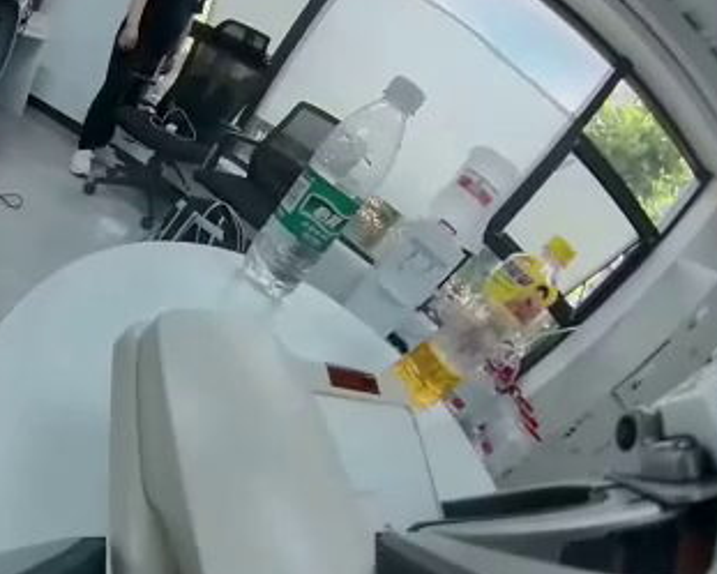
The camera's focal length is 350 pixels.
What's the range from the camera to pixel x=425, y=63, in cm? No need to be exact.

~219 cm

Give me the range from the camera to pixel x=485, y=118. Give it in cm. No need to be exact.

~225 cm

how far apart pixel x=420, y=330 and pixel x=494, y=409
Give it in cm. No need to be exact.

~67 cm

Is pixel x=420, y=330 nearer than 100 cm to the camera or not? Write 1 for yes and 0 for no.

0

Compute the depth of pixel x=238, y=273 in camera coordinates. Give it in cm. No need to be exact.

~33 cm

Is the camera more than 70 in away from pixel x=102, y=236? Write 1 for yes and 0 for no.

0

